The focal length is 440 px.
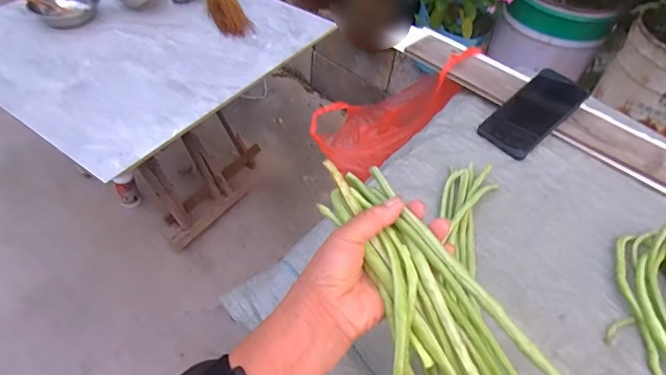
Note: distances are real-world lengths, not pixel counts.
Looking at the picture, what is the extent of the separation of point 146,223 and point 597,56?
4.659ft

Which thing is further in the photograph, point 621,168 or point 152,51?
point 152,51

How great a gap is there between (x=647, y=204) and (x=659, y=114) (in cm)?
60.5

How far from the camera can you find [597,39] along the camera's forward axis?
1.170 m

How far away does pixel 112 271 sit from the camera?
1251mm

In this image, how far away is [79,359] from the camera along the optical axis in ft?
3.528

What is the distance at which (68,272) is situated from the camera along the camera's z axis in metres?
1.240

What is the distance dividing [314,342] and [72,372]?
1.017m

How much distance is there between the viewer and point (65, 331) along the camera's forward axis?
1.115 m

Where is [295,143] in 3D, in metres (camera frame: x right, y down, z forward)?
(-0.147, -0.173, 1.701)

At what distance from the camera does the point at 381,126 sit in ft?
3.095

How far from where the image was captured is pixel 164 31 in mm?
1197

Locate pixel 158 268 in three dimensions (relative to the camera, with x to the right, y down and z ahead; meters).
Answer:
(-0.503, 0.232, 1.259)

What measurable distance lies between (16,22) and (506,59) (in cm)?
133.4

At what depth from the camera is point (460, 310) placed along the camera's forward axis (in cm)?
33.9

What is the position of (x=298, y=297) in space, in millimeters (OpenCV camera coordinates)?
(-26, 80, 326)

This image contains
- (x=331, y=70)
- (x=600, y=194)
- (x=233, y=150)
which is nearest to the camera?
(x=600, y=194)

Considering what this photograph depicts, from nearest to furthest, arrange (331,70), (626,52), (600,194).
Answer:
(600,194) < (626,52) < (331,70)

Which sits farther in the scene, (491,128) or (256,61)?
(256,61)

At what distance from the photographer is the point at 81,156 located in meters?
0.861

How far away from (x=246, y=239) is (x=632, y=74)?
3.680 ft

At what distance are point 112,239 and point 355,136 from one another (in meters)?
0.867

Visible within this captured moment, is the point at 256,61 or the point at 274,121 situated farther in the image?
the point at 274,121
